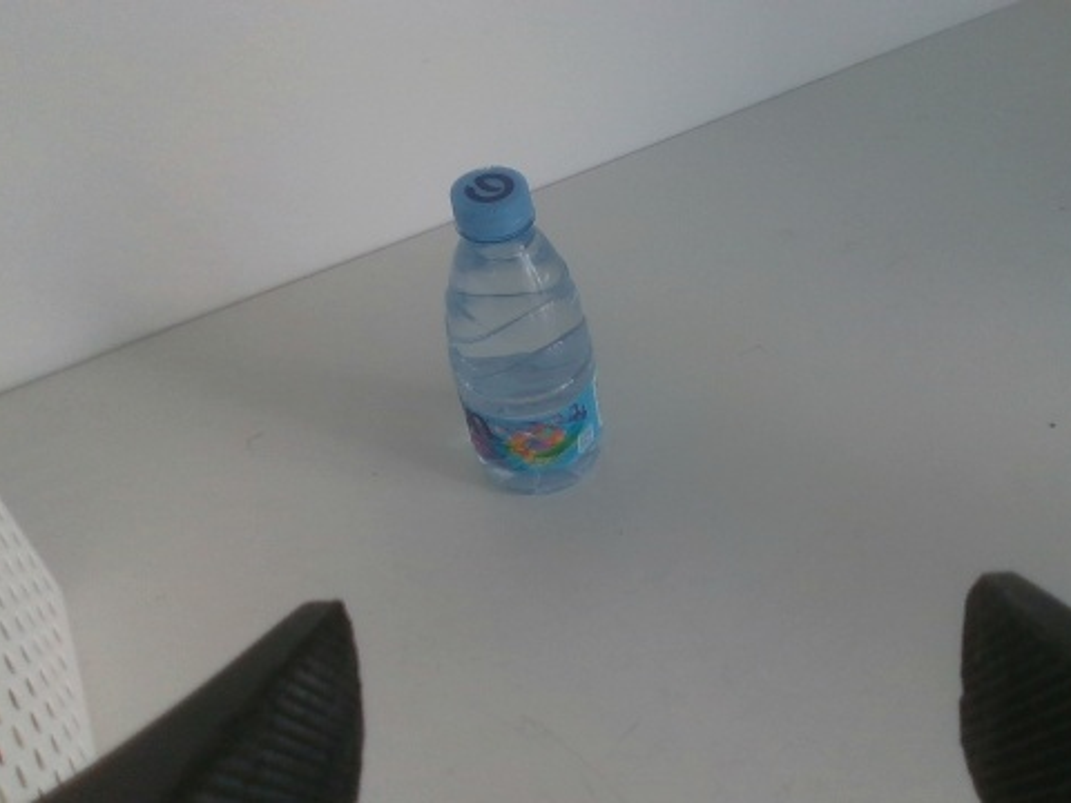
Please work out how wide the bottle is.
5.9 cm
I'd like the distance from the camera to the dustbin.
38.6 cm
